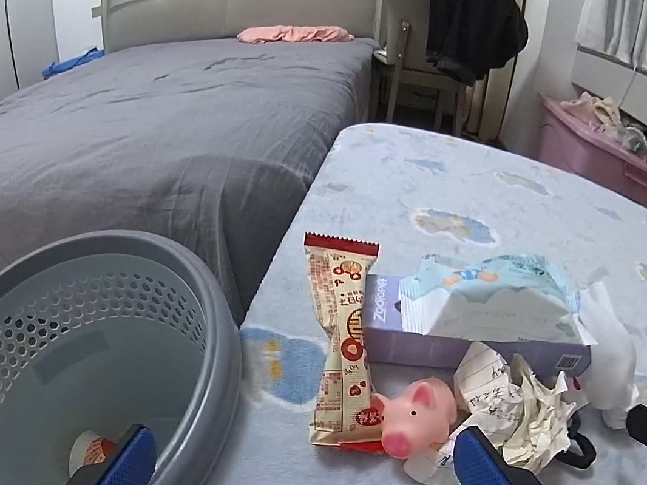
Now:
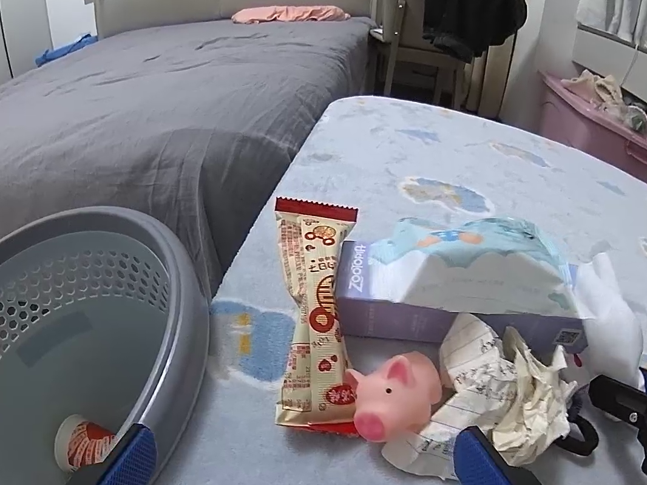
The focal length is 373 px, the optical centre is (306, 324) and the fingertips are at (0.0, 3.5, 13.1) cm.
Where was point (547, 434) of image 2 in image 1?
[550, 450]
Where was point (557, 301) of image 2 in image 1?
[563, 330]
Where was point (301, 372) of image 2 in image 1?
[332, 396]
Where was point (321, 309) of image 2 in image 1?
[351, 339]
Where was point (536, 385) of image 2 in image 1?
[541, 407]
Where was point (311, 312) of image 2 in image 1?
[342, 342]
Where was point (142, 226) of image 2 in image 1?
[170, 252]
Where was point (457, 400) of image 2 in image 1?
[472, 420]
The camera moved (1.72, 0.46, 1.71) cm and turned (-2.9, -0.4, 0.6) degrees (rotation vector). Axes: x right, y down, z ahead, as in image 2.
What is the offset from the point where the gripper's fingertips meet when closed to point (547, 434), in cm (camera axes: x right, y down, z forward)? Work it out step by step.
Match in image 1: (550, 450)
Lens distortion: too large to triangulate
Depth by eye ≈ 12.7 cm
Right of the camera ≈ 10.1 cm
Down from the camera ≈ 4.6 cm
From the fingertips = (right, down, depth) − fingertips = (10.1, 4.6, 12.7) − (0.0, 3.5, 13.1) = (10.1, 1.1, -0.4) cm
If I closed now, would that point be between the fingertips? no
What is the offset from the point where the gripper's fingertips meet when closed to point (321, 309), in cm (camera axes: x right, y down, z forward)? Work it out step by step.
Match in image 1: (351, 339)
Lens distortion: small
Corrected for the turn = (351, 339) rotated by (2.9, 0.4, -0.6) degrees = (354, 320)
Shift in x = 354 − 321 = 33 px
Pixels from centre = 354 − 306 = 48 px
Depth = (focal length × move right − pixels from centre × move ahead) / shift = (373 × 1.72 − 48 × 1.71) / 33 = (641.56 − 82.08) / 33 = 559.48 / 33 = 17.0 cm
Right of the camera = (x − centre x) × depth / focal length = (321 − 306) × 17.0 / 373 = 0.7 cm
Down from the camera = (y − centre y) × depth / focal length = (309 − 324) × 17.0 / 373 = -0.7 cm
From the fingertips = (right, down, depth) − fingertips = (0.7, -0.7, 17.0) − (0.0, 3.5, 13.1) = (0.7, -4.2, 3.9) cm
If I closed now, would that point be between the fingertips? no
